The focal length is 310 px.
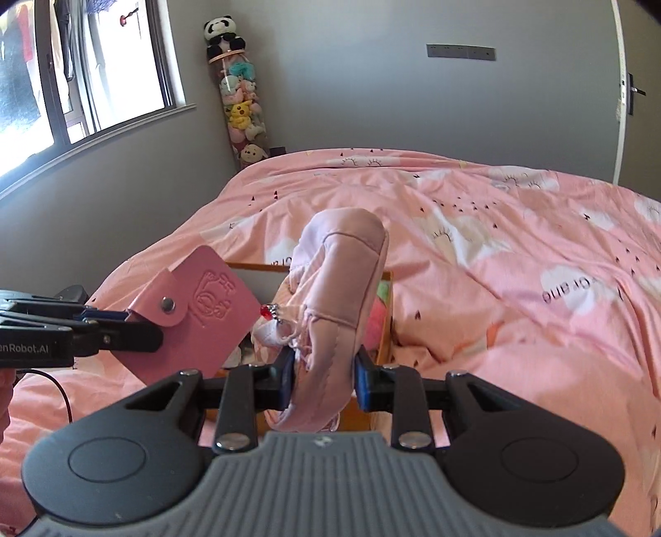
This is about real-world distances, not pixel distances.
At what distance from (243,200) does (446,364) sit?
824 mm

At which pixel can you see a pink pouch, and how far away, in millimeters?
(339, 298), 123 millimeters

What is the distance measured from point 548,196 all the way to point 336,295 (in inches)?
38.01

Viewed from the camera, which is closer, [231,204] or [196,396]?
[196,396]

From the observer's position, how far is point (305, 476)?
0.150 ft

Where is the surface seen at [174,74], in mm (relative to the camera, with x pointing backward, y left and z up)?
(-1510, 986, 1322)

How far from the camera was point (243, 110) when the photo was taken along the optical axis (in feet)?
6.114

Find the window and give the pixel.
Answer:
[62, 74]

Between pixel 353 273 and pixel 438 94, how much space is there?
1.975 m

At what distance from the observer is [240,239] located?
676mm

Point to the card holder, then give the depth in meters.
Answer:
[198, 318], 0.199 meters

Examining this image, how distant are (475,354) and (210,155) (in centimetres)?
208.5

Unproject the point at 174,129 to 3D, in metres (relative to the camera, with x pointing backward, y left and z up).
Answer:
(-1.585, 0.933, 0.915)

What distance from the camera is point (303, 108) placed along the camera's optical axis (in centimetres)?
191.8

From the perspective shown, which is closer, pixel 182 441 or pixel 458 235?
pixel 182 441

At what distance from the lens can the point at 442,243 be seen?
59.3 cm

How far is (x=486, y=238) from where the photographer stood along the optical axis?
0.575 meters

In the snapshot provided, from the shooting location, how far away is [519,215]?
63.0 centimetres

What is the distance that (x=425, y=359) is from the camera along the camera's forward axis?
394mm

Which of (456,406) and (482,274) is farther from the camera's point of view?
(482,274)
